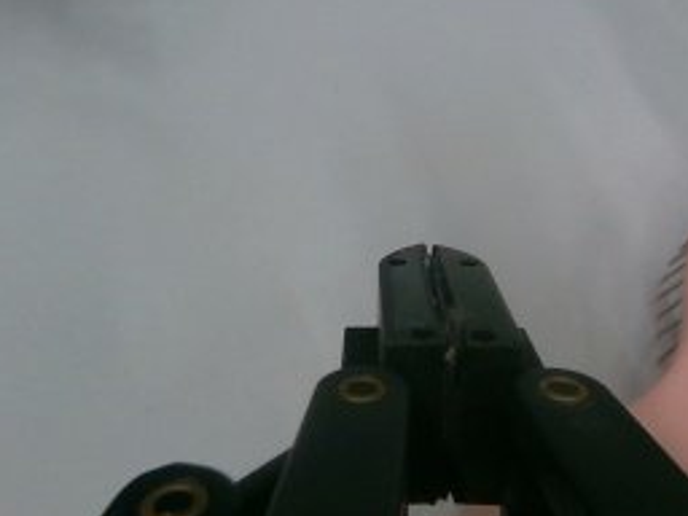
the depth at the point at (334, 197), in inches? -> Depth: 6.9 in.
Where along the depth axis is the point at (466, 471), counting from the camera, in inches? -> About 3.0 in from the camera.
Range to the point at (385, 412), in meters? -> The camera is 0.068 m from the point at (385, 412).
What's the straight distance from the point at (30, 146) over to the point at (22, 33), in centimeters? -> It's about 5.2 cm.
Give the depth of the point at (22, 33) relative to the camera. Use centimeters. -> The depth is 20.9 cm.
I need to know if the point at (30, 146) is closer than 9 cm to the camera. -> no
